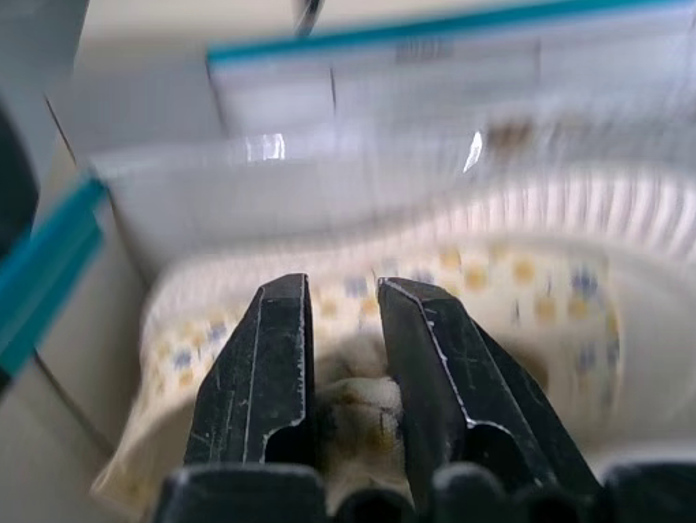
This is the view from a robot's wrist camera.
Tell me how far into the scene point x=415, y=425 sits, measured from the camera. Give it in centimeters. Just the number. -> 7.6
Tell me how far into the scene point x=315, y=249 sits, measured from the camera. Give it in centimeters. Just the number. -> 15.4
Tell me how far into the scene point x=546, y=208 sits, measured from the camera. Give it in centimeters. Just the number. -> 14.3
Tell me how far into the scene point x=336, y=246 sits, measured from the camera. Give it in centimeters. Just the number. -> 15.5
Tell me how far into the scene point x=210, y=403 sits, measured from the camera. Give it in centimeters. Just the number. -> 6.6
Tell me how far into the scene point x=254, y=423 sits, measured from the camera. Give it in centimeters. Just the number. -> 6.1
